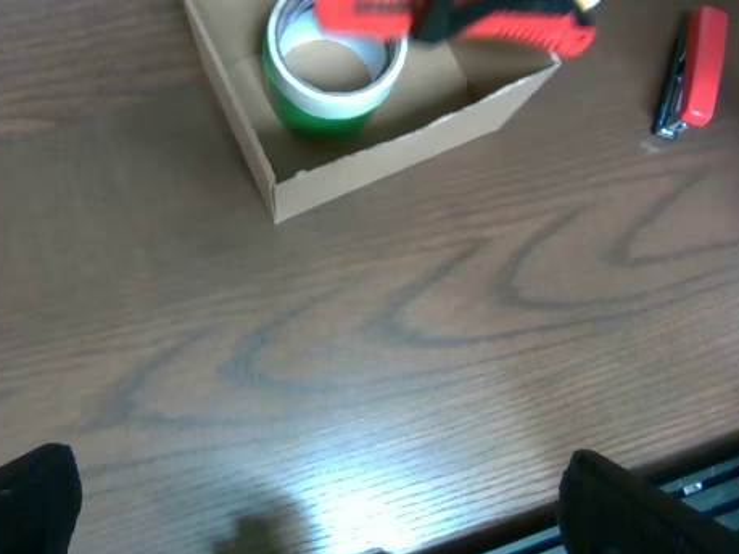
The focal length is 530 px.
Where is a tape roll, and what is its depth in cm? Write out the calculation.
Position in the image: (324, 113)
Edges: (265, 49), (384, 98)
Apparent size = sqrt((384 - 265)^2 + (98 - 49)^2) = 129 px
Real size: about 7.9 cm
Depth = focal length * real size / apparent size = 530 * 7.9 / 129 = 32.5 cm
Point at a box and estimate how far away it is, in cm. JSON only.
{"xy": [467, 81], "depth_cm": 41.1}
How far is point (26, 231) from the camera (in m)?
0.38
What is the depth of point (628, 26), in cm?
42.6
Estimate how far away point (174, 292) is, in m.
0.38
